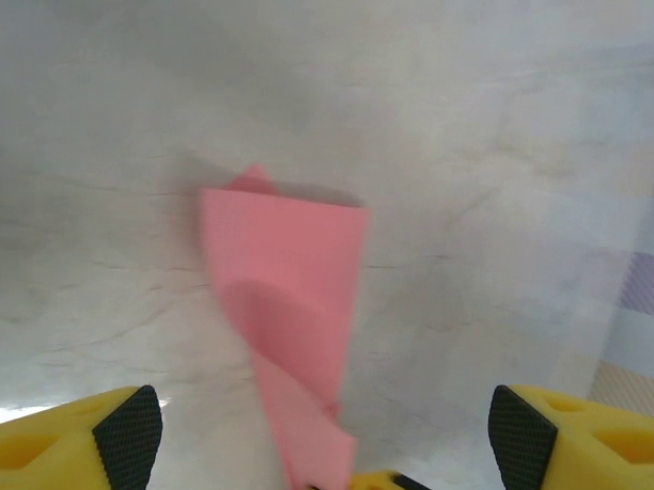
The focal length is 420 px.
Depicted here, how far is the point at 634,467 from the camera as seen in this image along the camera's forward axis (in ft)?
0.20

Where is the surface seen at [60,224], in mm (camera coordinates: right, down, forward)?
(-76, -6, 117)

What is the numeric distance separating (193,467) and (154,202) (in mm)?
108

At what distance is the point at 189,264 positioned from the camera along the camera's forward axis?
0.480ft

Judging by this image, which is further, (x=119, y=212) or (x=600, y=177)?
(x=600, y=177)

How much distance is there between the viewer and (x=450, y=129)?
23.2 centimetres

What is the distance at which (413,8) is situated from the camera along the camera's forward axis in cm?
19.2

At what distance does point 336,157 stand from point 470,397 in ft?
0.79

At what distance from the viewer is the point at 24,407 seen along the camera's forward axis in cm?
12.0

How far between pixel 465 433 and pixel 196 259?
287mm

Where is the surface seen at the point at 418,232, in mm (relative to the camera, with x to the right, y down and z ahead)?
(50, -7, 233)

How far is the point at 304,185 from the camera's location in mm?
173

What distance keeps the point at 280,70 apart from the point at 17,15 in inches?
3.12

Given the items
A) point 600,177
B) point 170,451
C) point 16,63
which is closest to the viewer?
point 16,63

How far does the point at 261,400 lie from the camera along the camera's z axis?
0.18 m

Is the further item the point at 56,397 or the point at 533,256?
the point at 533,256

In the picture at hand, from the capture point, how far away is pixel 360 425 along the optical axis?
237mm

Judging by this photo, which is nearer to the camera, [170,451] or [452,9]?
[170,451]

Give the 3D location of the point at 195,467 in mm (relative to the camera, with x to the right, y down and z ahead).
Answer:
(-53, 90, 166)

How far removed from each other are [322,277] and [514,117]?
18.1 centimetres

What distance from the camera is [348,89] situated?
0.18 meters

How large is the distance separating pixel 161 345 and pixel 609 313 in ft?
2.02

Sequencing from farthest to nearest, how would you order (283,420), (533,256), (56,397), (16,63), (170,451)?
(533,256) → (283,420) → (170,451) → (56,397) → (16,63)
